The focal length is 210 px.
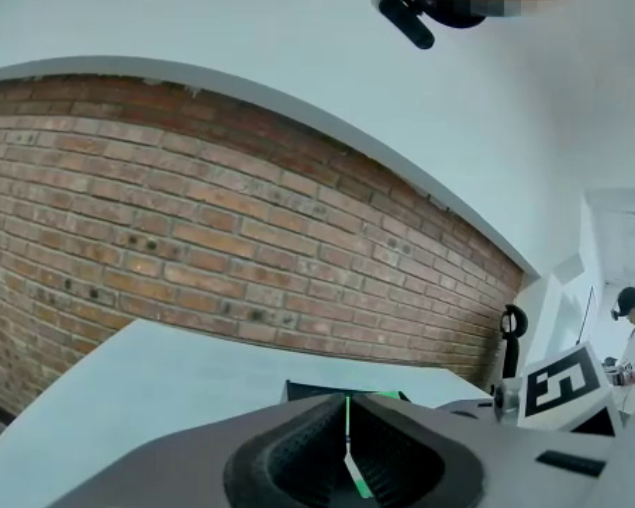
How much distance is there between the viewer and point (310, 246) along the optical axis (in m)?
0.65

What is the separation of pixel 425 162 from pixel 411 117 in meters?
0.15

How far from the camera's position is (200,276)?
1.828ft

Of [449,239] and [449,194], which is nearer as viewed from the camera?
[449,194]

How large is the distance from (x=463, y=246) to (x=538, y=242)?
0.63 meters

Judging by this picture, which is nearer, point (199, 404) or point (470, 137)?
point (199, 404)

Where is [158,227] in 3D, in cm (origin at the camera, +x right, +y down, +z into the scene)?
(-43.0, -8.4, 52.6)

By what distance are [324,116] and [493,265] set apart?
1091 mm

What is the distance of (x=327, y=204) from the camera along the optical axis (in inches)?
25.96

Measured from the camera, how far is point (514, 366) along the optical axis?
0.65 m

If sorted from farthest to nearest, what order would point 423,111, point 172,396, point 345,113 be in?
point 423,111
point 345,113
point 172,396

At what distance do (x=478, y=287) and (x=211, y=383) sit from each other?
116.6 cm

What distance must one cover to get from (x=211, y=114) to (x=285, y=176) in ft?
0.94

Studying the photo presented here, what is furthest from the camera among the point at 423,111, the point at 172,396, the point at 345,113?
the point at 423,111

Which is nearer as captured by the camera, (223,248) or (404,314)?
(223,248)

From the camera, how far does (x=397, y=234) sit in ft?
2.42

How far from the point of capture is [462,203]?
2.205 feet

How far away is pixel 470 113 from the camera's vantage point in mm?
667

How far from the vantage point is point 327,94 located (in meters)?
0.51

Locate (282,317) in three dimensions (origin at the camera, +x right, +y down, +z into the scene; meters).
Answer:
(-0.109, 0.188, 0.621)

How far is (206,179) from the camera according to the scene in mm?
561

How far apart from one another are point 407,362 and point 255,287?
2.234 feet

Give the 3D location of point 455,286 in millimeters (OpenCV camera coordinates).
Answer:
(626, 132, 838)
